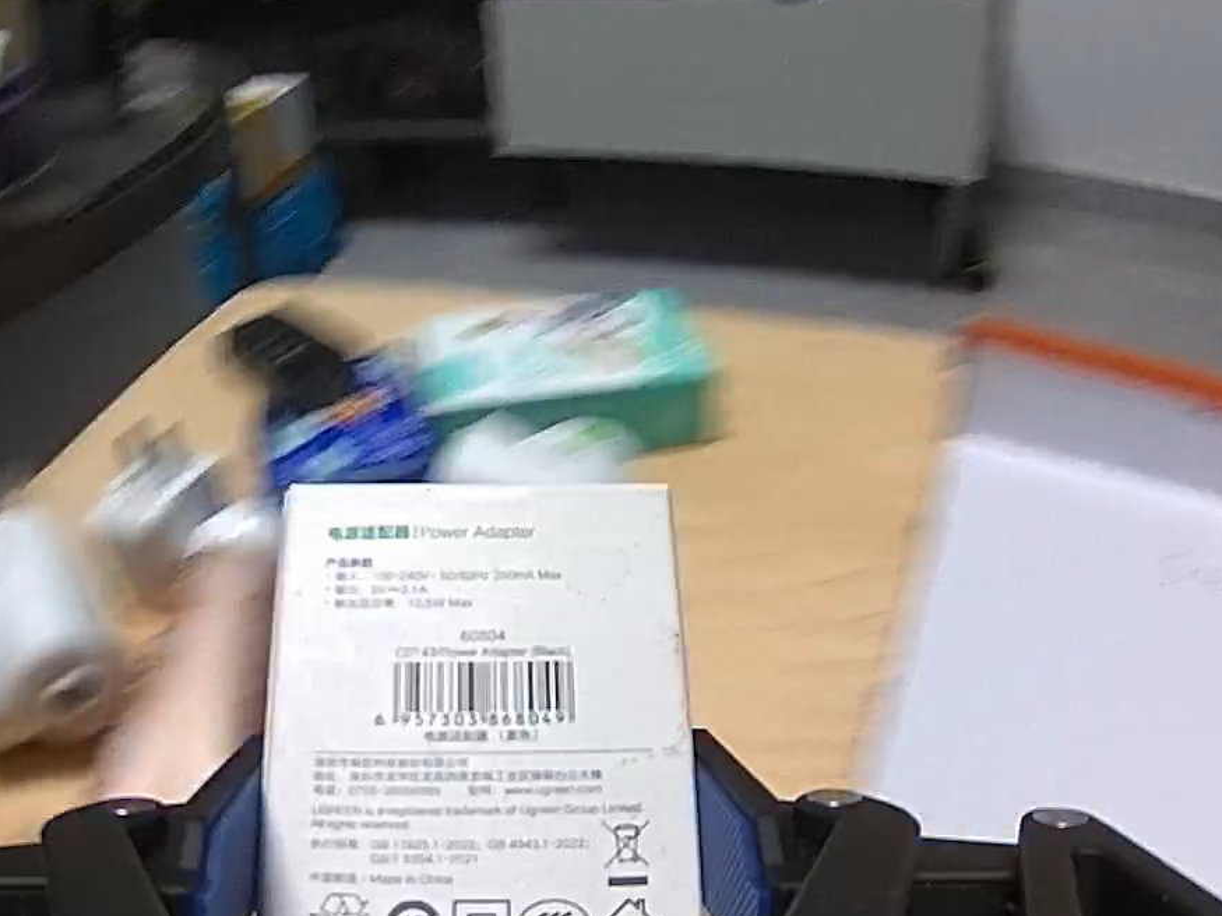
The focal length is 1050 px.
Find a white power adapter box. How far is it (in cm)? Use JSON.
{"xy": [478, 744], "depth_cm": 12.4}
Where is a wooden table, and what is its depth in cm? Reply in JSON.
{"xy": [817, 422], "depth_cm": 38.7}
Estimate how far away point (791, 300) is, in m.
1.306
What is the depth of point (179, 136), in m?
0.592
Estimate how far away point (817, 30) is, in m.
1.090
